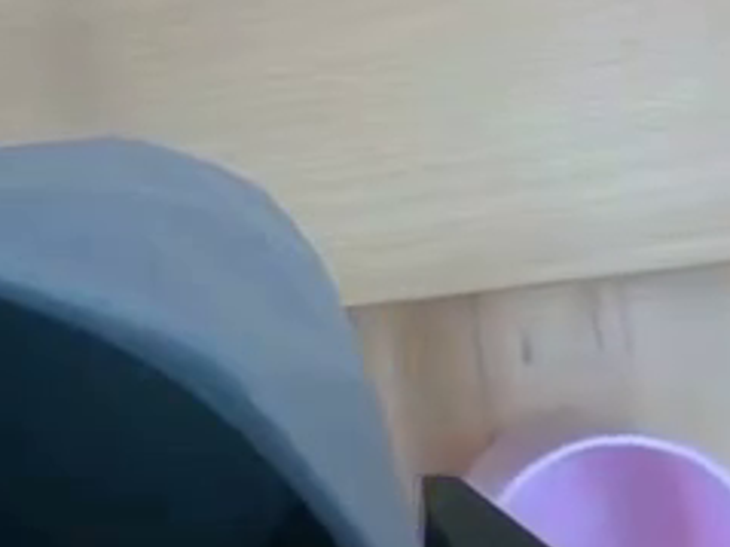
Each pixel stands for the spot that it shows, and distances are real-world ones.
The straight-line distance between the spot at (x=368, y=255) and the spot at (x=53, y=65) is 8.5 cm.
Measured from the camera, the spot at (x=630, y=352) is 37.5 cm away.
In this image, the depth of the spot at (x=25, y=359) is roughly 13.5 cm.
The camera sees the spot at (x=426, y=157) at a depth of 22.8 cm.
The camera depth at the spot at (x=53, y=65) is 22.7 cm.
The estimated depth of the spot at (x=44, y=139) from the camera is 22.7 cm.
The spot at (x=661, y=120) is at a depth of 23.0 cm.
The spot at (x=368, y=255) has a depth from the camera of 22.7 cm.
